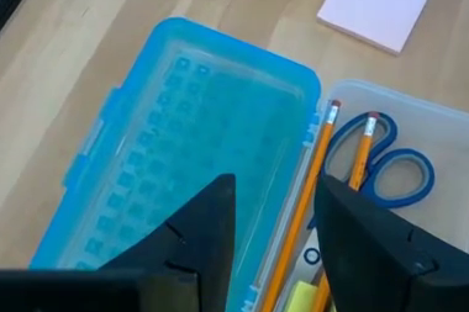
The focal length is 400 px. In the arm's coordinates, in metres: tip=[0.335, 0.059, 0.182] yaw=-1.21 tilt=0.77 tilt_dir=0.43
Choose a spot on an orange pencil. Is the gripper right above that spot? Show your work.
Orange pencil: pixel (282, 266)
Where the gripper would land: (272, 261)
Gap right in the image ~ 0.006 m
Gap up in the image ~ -0.004 m
Image right, in the arm's axes = (cos(yaw), sin(yaw)) = (cos(-1.21), sin(-1.21)) = (0.353, -0.936)
Image up, in the arm's axes = (-sin(yaw), cos(yaw)) = (0.936, 0.353)
Move = gap right * image right + gap up * image up = 0.006 * (0.353, -0.936) + (-0.004) * (0.936, 0.353) = (-0.002, -0.007) m
Target = tip + move = (0.335, 0.059) + (-0.002, -0.007) = (0.333, 0.052) m
Length of the move = sqrt((-0.002)**2 + (-0.007)**2) = 0.007 m
Lined up (within 0.02 m)? 0.007 < 0.02, so yes
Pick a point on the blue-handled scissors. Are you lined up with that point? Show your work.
Blue-handled scissors: pixel (383, 158)
Where the gripper would land: (272, 261)
Gap right in the image ~ 0.083 m
Gap up in the image ~ 0.070 m
Image right, in the arm's axes = (cos(yaw), sin(yaw)) = (cos(-1.21), sin(-1.21)) = (0.353, -0.936)
Image up, in the arm's axes = (-sin(yaw), cos(yaw)) = (0.936, 0.353)
Move = gap right * image right + gap up * image up = 0.083 * (0.353, -0.936) + 0.070 * (0.936, 0.353) = (0.095, -0.053) m
Target = tip + move = (0.335, 0.059) + (0.095, -0.053) = (0.430, 0.006) m
Length of the move = sqrt(0.095**2 + (-0.053)**2) = 0.109 m
Lined up (within 0.02 m)? 0.109 >= 0.02, so no
